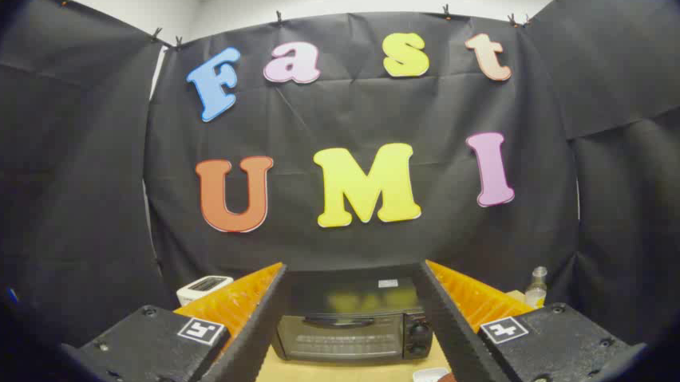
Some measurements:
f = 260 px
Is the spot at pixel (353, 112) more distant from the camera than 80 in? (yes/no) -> No
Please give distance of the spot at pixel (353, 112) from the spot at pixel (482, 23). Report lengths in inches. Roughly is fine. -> Around 35 in
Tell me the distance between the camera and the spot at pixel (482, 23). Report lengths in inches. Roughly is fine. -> Around 33 in
